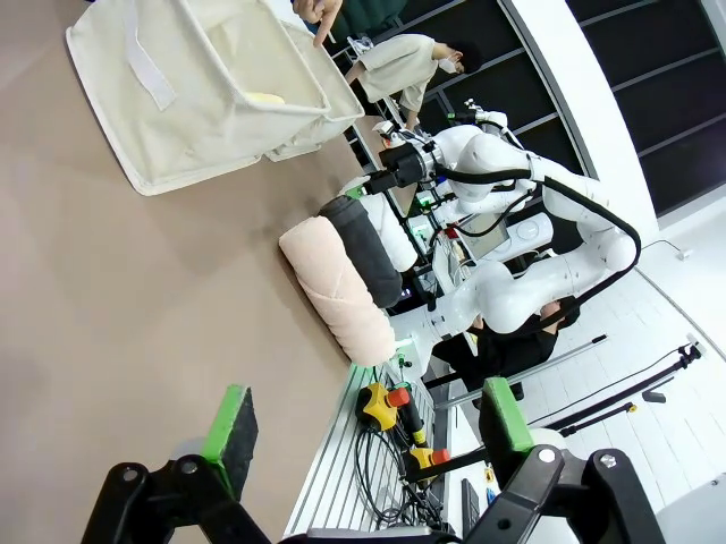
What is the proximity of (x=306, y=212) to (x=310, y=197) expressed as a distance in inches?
1.98

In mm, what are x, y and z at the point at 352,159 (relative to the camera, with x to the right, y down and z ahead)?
(-27, -328, 1101)

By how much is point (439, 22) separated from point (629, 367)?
13.201 ft

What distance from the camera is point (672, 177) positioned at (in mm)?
3594

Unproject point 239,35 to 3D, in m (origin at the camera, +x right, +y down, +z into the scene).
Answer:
(-0.179, -0.355, 0.512)

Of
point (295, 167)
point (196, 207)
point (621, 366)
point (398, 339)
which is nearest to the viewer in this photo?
point (196, 207)

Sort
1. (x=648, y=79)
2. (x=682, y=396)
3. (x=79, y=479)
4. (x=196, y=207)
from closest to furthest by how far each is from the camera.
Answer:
(x=79, y=479) → (x=196, y=207) → (x=682, y=396) → (x=648, y=79)

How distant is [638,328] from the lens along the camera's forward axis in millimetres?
2972

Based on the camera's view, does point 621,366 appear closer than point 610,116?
Yes

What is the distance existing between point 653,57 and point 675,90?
433 millimetres

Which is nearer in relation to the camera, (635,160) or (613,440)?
(613,440)

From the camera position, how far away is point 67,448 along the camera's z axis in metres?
0.18

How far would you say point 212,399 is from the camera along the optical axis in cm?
31.7

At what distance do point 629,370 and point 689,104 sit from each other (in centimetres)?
310.1

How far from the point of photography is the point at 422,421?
1.07 meters

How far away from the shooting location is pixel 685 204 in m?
3.62

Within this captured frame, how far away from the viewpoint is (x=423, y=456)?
2.956 feet

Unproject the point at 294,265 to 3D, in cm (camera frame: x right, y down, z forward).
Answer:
(-8.7, -1.6, 52.5)

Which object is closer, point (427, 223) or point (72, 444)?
point (72, 444)

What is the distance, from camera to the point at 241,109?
303 mm

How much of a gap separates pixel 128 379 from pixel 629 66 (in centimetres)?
491.5

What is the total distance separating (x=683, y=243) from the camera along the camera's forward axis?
133.55 inches

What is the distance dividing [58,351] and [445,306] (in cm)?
92.1
